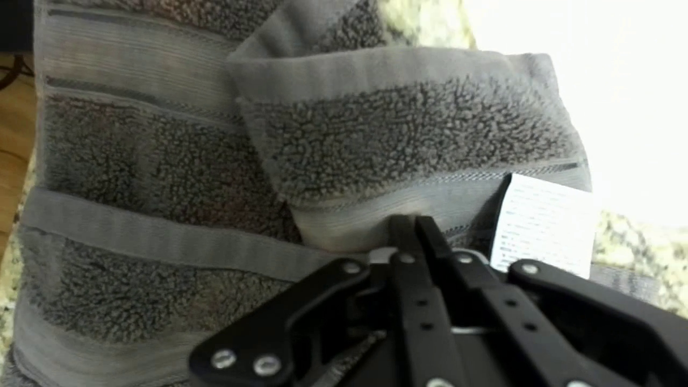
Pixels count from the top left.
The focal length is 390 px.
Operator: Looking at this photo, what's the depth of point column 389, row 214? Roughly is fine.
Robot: 16 cm
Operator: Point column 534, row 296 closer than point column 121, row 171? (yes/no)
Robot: yes
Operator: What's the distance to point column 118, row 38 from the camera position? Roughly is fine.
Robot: 16 cm
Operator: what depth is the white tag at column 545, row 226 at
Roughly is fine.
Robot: 16 cm
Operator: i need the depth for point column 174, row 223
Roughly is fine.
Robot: 17 cm
